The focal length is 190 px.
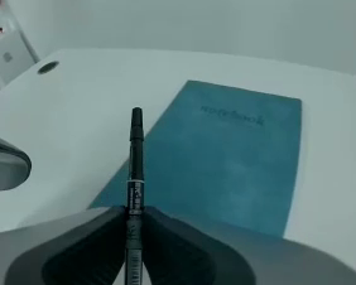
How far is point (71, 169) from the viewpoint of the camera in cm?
20.4

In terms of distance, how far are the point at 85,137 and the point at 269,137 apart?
8.63 inches

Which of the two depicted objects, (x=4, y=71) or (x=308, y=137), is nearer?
(x=308, y=137)

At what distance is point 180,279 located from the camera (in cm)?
8.3

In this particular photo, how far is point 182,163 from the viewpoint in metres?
0.186

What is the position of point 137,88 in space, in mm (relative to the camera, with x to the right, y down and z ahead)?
(-65, -86, 293)

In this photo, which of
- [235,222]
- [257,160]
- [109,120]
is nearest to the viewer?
[235,222]

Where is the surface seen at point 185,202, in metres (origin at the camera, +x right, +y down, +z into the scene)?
(0.007, 0.050, 0.161)

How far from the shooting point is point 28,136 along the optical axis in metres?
0.248

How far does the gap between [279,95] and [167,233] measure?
0.233 metres

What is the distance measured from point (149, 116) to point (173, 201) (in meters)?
0.124

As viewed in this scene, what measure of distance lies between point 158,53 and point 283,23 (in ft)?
1.037

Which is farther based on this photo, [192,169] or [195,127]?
[195,127]

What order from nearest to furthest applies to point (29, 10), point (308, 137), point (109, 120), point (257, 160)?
point (257, 160) < point (308, 137) < point (109, 120) < point (29, 10)

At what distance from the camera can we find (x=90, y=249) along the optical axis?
0.238 feet

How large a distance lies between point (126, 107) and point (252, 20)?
1.299 ft

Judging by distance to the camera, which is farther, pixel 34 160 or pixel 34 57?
pixel 34 57

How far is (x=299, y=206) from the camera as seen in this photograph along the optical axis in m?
0.162

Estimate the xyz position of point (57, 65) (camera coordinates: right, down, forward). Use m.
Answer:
(-0.322, -0.207, 0.418)

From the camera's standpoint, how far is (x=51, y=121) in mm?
265

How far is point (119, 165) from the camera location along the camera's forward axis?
0.668ft

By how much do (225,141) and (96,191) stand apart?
140 millimetres

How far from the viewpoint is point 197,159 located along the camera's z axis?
186 mm
